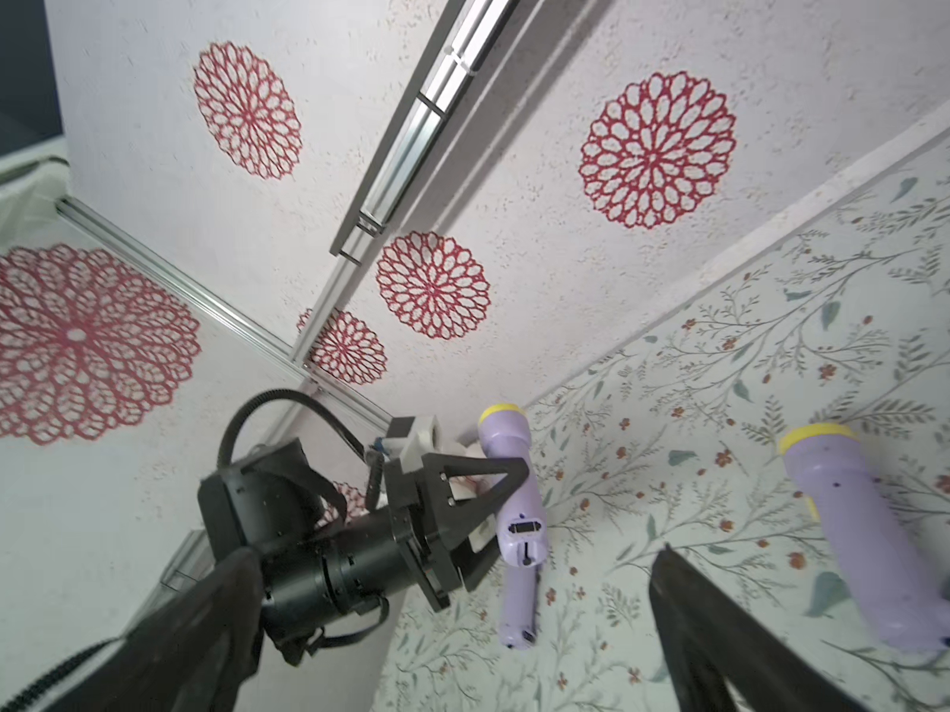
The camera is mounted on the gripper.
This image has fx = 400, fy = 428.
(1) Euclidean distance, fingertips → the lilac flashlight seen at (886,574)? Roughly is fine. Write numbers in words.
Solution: Twenty-eight centimetres
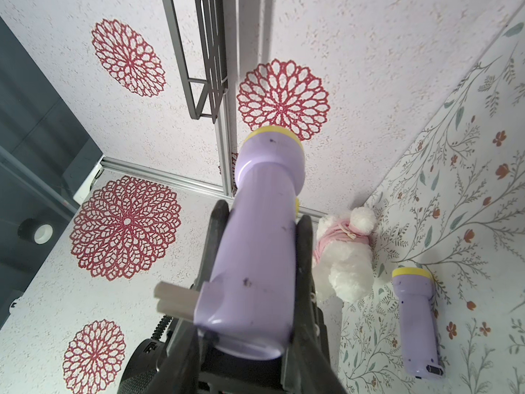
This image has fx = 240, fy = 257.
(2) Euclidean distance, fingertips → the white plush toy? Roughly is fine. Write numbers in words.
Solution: Thirty-nine centimetres
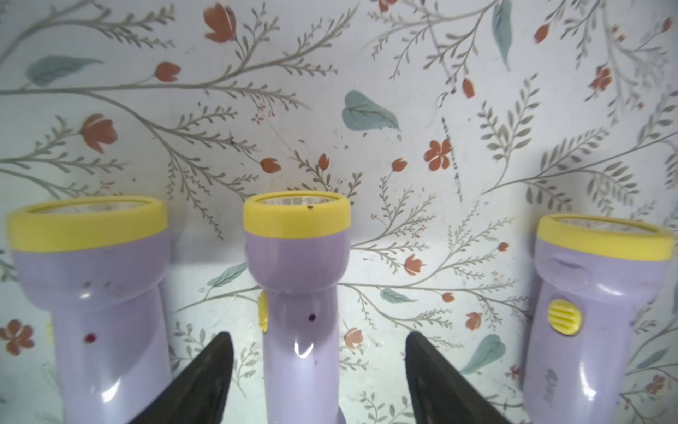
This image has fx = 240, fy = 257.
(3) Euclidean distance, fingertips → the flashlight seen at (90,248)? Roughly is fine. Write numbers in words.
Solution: Nine centimetres
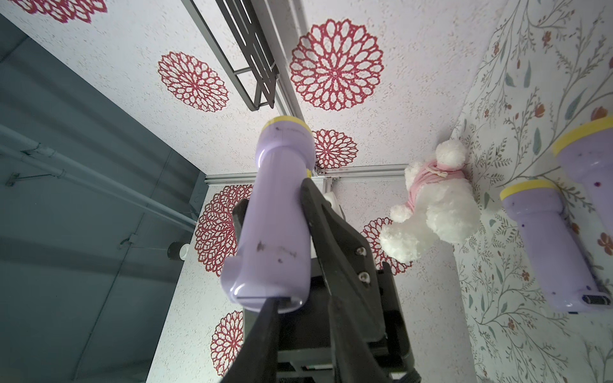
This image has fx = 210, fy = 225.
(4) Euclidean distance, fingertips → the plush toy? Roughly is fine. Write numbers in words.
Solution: Thirty-three centimetres
